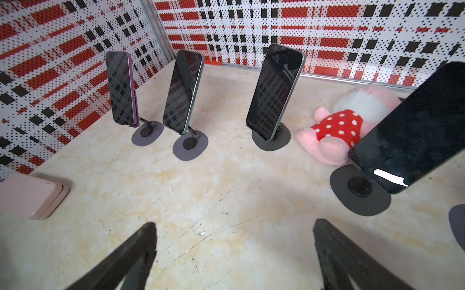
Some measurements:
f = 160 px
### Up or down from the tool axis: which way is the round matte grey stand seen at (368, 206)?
Down

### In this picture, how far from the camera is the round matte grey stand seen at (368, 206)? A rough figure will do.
255 millimetres

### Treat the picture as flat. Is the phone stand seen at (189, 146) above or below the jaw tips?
Above

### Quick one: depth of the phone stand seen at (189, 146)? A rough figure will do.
383 millimetres

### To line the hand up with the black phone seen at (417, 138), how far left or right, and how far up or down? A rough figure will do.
Right 218 millimetres and up 4 millimetres

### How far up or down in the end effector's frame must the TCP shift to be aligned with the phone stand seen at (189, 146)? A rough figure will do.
Down 95 millimetres

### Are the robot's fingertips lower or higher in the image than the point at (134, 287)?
Higher

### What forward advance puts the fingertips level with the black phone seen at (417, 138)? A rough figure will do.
109 millimetres

